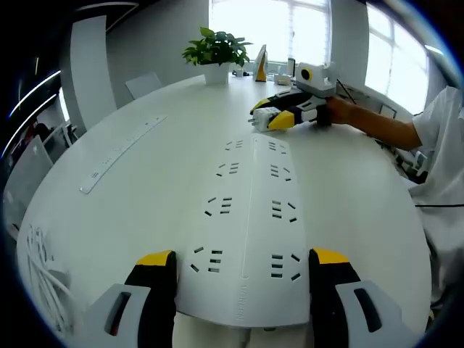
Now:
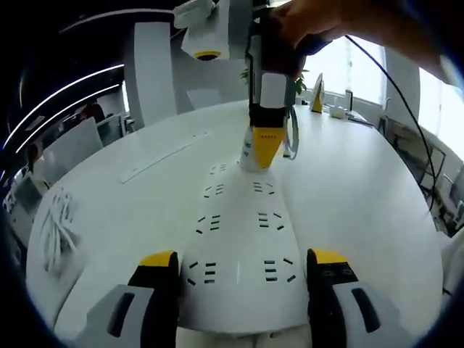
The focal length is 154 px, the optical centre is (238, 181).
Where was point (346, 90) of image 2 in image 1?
[289, 59]
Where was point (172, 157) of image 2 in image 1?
[130, 150]
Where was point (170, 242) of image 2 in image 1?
[167, 237]
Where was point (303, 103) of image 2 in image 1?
[244, 74]
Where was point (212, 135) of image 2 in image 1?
[164, 119]
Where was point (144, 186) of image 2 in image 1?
[112, 188]
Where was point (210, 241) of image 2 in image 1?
[220, 217]
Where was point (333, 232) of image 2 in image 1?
[313, 184]
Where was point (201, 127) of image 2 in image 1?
[149, 114]
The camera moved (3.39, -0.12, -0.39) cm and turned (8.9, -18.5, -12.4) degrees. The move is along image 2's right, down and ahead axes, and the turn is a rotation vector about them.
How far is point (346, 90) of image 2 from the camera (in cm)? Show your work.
Match in image 1: (289, 59)
Lens distortion: too large to triangulate
Depth by eye ≈ 95.1 cm
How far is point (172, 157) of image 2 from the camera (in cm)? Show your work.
Match in image 1: (130, 150)
Lens distortion: too large to triangulate
Depth by eye ≈ 31.2 cm
